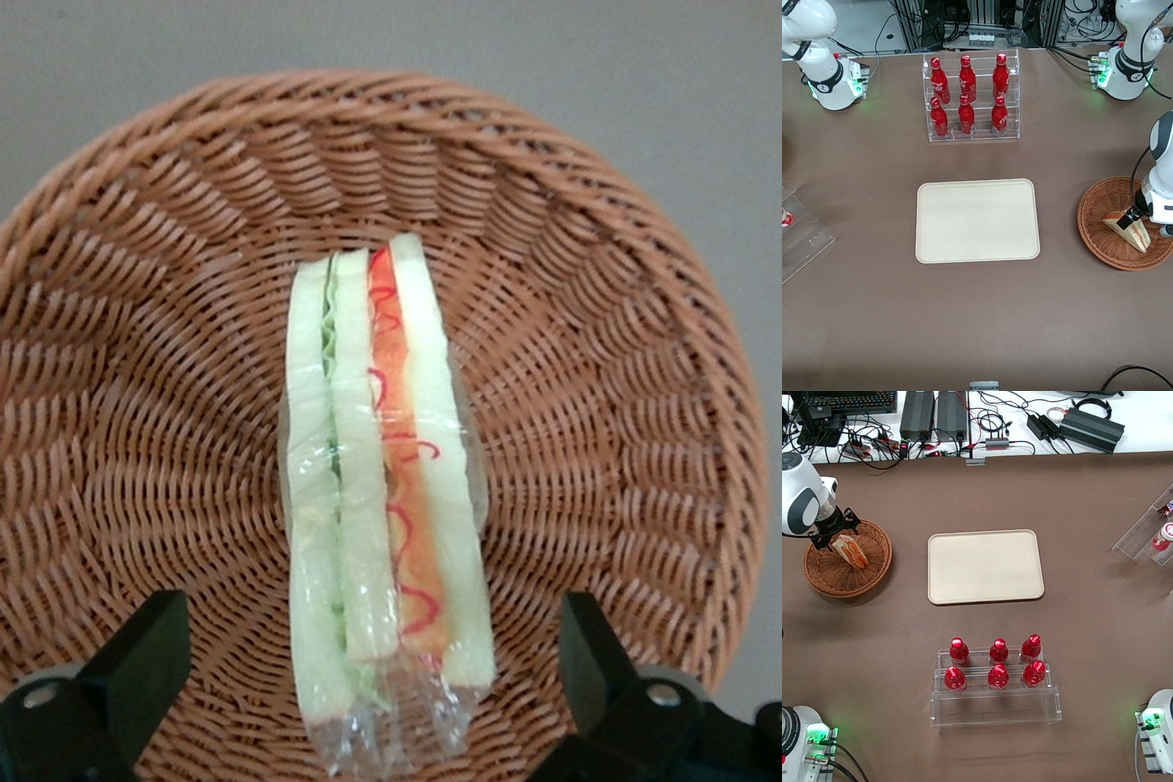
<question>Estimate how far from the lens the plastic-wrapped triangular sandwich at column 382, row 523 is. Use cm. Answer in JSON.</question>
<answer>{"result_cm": 15.7}</answer>
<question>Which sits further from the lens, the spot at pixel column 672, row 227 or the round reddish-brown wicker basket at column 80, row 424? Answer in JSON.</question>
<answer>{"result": "round reddish-brown wicker basket at column 80, row 424"}</answer>
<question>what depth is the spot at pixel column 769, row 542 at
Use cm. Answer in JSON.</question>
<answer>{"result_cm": 26.8}</answer>
